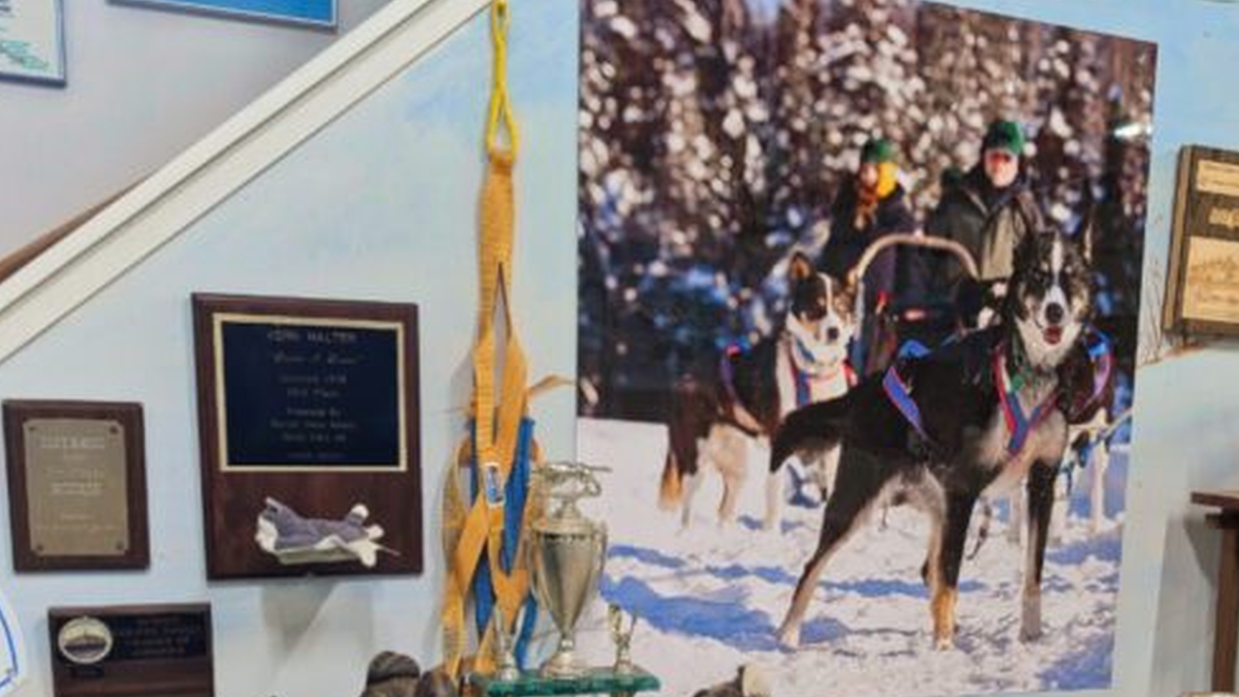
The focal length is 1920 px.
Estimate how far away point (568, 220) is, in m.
2.221
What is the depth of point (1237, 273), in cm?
269.3
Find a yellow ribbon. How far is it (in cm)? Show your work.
Position in the image: (489, 398)
Edges: (474, 667), (505, 1)
Size in the image = √((505 − 474)² + (667 − 1)²) = 667 px
Real size ≈ 77.0 cm
Depth = focal length × real size ÷ size in the image = 1920 × 77.0 ÷ 667 = 221.6 cm
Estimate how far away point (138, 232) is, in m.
2.034
